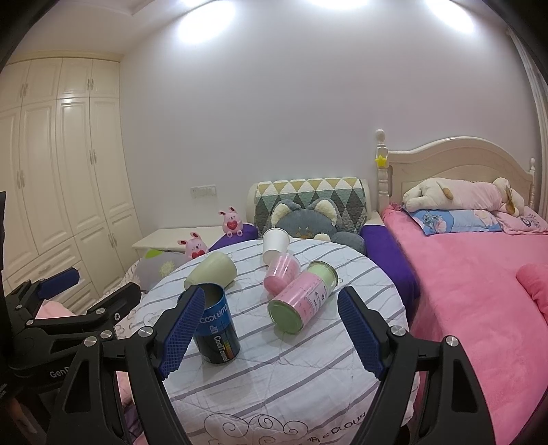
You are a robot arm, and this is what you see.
nearer the camera? the surface at (326, 68) or the surface at (165, 211)
the surface at (326, 68)
Please compute the straight-line distance between the surface at (232, 394) and the surface at (198, 382). (Unit: centimetres) Roughly is fine. Don't use digits.
five centimetres
distance camera the surface at (232, 394)
(Unit: centimetres) Roughly is fine. Don't use digits.
twenty-one centimetres
How far does the camera sit from the surface at (255, 132) in centimetres? Roughly is fine. Don't use digits.
one hundred twenty-seven centimetres
How far into the scene is the surface at (388, 141), counting from the camera in centimetres? Roughly is fine. Don't use digits.
one hundred six centimetres
depth check: the surface at (109, 130) beyond the surface at (198, 382)? True or false?
true
Taking depth into account, what's the distance between the surface at (165, 211) and the surface at (109, 130) in centimetres? Roughly is fine. Don't use digits.
one hundred four centimetres
